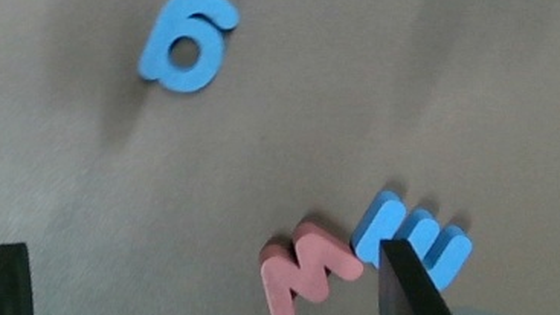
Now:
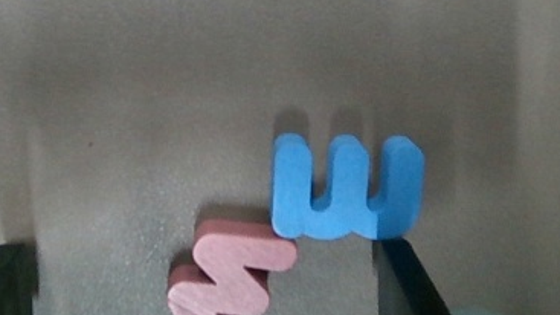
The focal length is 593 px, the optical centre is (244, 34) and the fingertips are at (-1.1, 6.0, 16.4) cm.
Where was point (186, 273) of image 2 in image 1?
[281, 252]
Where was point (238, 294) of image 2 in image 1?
[310, 281]
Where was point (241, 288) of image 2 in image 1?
[315, 278]
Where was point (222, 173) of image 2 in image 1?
[334, 195]
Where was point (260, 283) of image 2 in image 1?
[327, 281]
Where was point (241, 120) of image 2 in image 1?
[363, 170]
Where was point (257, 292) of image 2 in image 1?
[322, 286]
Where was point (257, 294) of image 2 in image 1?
[322, 287]
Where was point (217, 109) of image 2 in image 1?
[354, 154]
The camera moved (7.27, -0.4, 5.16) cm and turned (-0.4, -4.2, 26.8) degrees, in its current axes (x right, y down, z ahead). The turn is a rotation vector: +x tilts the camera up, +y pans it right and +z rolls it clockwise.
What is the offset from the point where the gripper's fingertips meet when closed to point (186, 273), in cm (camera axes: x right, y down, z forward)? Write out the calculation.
In image 1: (281, 252)
Lens distortion: small
With the camera's turn undone = (281, 252) rotated by (0.4, 4.2, -26.8) degrees = (418, 200)
Shift in x = 418 - 186 = 232 px
Pixels from centre = 418 - 244 = 174 px
Depth = (focal length * move right - pixels from centre * move ahead) / shift = (593 * 7.27 - 174 * 5.16) / 232 = (4311.11 - 897.84) / 232 = 3413.27 / 232 = 14.7 cm
Right of the camera = (x - centre x) * depth / focal length = (186 - 244) * 14.7 / 593 = -1.4 cm
Down from the camera = (y - centre y) * depth / focal length = (273 - 34) * 14.7 / 593 = 5.9 cm
Offset = (right, down, depth) - fingertips = (-1.4, 5.9, 14.7) - (-1.1, 6.0, 16.4) = (-0.3, -0.1, -1.7) cm
Would closing now pinch that exact spot? yes
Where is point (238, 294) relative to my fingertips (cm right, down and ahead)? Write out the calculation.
In image 1: (310, 281)
Lens distortion: small
With the camera's turn undone = (310, 281) rotated by (0.4, 4.2, -26.8) degrees = (458, 213)
Shift in x = 458 - 238 = 220 px
Pixels from centre = 458 - 244 = 214 px
Depth = (focal length * move right - pixels from centre * move ahead) / shift = (593 * 7.27 - 214 * 5.16) / 220 = (4311.11 - 1104.24) / 220 = 3206.87 / 220 = 14.6 cm
Right of the camera = (x - centre x) * depth / focal length = (238 - 244) * 14.6 / 593 = -0.1 cm
Down from the camera = (y - centre y) * depth / focal length = (294 - 34) * 14.6 / 593 = 6.4 cm
Offset = (right, down, depth) - fingertips = (-0.1, 6.4, 14.6) - (-1.1, 6.0, 16.4) = (1.0, 0.4, -1.8) cm
Would closing now pinch that exact spot? yes
